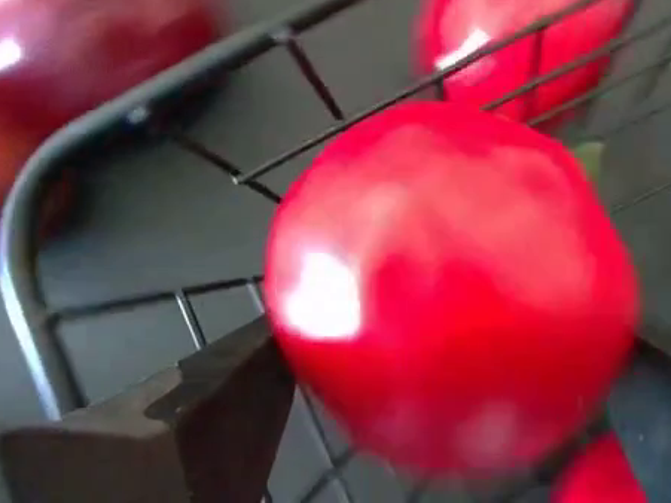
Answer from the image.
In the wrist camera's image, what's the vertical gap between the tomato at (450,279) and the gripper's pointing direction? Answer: You need 1.0 inches up.
